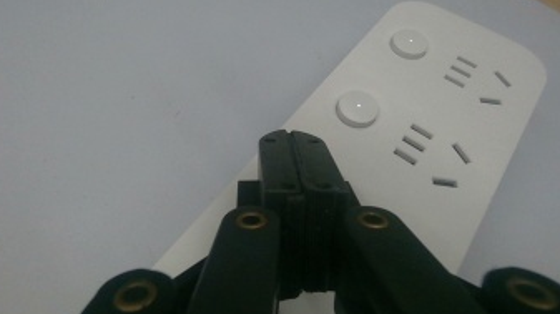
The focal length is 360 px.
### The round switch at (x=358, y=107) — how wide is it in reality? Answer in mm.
~15 mm

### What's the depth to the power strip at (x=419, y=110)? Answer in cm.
~13 cm

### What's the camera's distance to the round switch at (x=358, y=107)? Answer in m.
~0.13 m

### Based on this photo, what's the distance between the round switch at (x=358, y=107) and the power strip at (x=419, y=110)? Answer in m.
~0.02 m

